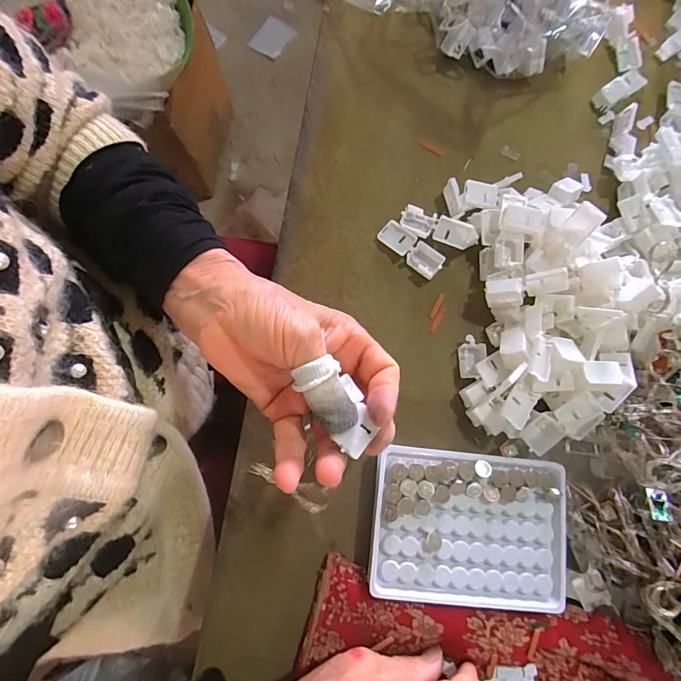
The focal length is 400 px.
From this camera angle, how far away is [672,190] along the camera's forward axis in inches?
13.44

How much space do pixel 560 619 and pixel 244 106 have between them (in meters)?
1.37

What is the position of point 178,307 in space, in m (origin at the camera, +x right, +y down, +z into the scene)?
(-0.099, -0.020, 0.245)

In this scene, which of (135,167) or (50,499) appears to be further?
(135,167)

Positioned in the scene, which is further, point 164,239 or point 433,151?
point 433,151

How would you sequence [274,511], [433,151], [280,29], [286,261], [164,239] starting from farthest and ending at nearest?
[280,29], [433,151], [286,261], [274,511], [164,239]

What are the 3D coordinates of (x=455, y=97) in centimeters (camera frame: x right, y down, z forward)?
(10.4, -21.9, 36.1)

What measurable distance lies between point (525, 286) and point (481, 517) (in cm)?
16.8

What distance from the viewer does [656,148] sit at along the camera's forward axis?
0.35m

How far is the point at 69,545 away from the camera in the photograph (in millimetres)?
218

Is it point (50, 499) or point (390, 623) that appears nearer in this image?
point (50, 499)

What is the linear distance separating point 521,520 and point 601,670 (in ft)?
0.37

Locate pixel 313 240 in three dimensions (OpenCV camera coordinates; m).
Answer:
(-0.022, -0.081, 0.324)

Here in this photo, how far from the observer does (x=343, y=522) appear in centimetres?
28.9

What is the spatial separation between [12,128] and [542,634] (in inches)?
17.59

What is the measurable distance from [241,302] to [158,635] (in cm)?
31.8

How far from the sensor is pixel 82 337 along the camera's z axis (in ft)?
0.73

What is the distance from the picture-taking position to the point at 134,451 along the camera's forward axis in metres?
0.22

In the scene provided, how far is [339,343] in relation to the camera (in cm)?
24.3

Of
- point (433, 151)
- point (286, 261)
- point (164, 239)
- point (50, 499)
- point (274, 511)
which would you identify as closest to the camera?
point (50, 499)

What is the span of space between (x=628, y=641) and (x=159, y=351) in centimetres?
37.9

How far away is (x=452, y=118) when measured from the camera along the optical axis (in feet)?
1.17

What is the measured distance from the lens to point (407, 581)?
10.38 inches
